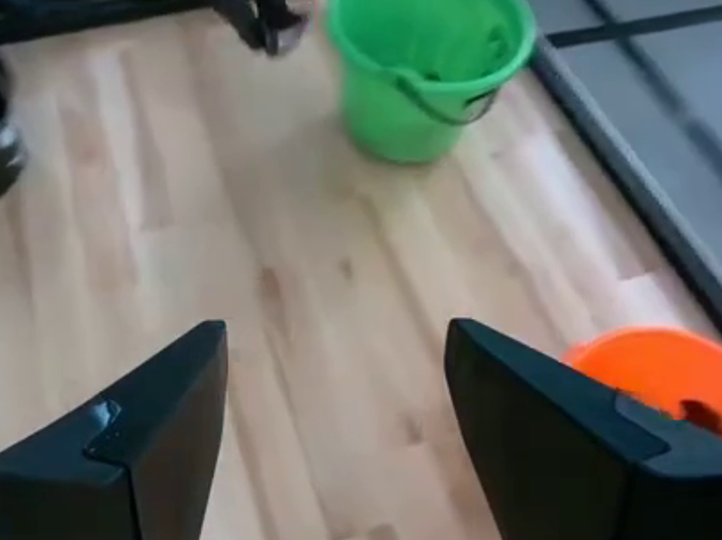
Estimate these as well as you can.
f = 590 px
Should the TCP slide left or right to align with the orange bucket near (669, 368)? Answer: To grasp the orange bucket near (669, 368), the jaws have to slide right.
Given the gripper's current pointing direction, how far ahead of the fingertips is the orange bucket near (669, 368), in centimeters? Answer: The remaining forward travel before the fingers are even with the orange bucket near (669, 368) is 22.8 cm.
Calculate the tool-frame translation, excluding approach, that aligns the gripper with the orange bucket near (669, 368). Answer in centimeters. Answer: Aligning the claw with the orange bucket near (669, 368) in the gripper frame takes 22.9 cm right and 14.7 cm down.
